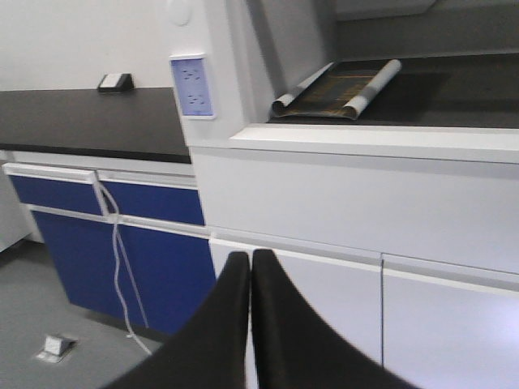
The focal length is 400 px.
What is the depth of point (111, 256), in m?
1.298
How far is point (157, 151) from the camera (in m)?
1.002
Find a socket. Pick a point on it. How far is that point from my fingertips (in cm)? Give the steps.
Where the fingertips would meet: pixel (251, 277), depth: about 12.0 cm
Socket: pixel (188, 69), depth: about 69.0 cm
Ahead = object depth - fingertip depth = 69.0 - 12.0 = 57.0 cm
Right of the fingertips: about -10.6 cm
Down from the fingertips: about -21.5 cm
Distance = sqrt(ahead^2 + right^2 + down^2) = sqrt(57.0^2 + (-10.6)^2 + (-21.5)^2) = 61.8 cm
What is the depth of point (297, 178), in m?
0.718
